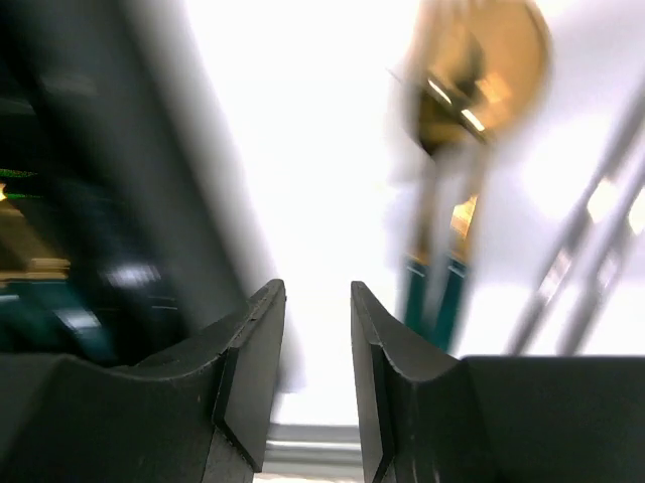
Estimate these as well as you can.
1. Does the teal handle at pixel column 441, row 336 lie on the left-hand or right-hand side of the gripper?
right
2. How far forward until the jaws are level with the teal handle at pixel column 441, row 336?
approximately 0.7 inches
